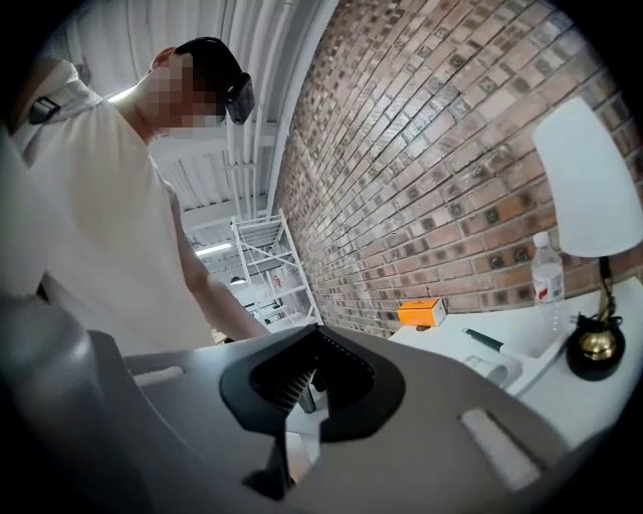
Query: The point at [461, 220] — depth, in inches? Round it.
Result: Around 15 in.
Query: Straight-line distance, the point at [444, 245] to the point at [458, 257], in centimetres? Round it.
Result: My estimate is 6 cm.
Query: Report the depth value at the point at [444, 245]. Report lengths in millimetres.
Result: 444 mm or so.
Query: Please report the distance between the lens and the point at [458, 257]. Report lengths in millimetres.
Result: 405 mm or so.
